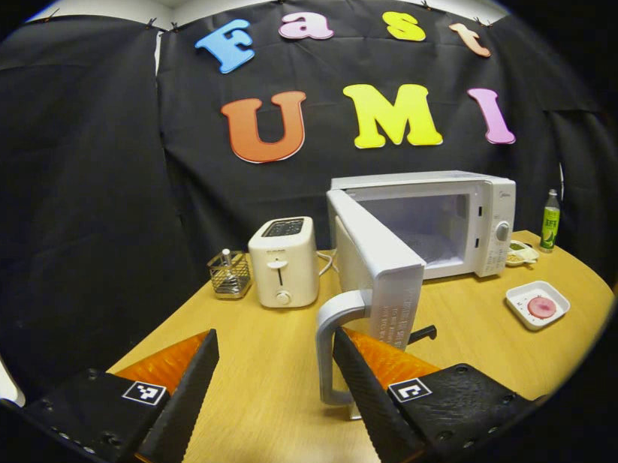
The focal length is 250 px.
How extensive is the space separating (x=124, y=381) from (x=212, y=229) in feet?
2.678

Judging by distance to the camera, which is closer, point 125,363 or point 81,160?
point 125,363

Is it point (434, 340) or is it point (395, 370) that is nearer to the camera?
point (395, 370)

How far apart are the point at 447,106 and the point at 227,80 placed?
0.851m

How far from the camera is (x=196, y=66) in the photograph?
66.6 cm

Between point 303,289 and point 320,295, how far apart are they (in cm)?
6.7

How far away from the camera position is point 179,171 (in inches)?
30.08

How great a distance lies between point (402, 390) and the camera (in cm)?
6.8

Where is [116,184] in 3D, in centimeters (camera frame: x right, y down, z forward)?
(-60.8, -17.5, 57.2)

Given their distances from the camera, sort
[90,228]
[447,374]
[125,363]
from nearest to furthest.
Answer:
[447,374]
[125,363]
[90,228]

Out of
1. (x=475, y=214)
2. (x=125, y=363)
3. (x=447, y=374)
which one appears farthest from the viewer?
(x=475, y=214)

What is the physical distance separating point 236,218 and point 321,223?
11.59 inches

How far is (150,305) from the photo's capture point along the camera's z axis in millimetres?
687

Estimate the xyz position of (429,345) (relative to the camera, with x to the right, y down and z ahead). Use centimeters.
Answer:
(18.7, 19.3, 29.2)

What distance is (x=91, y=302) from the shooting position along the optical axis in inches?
19.29

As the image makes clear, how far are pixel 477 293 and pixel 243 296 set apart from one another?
512 mm

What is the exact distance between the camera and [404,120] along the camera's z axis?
0.731 m

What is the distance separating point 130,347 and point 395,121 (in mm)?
1334

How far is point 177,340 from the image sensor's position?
348mm

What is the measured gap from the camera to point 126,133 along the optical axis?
22.60 inches

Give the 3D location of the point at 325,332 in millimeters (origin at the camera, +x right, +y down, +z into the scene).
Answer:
(12, 73, 141)

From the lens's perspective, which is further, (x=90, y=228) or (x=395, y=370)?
(x=90, y=228)

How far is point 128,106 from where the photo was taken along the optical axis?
0.554 metres
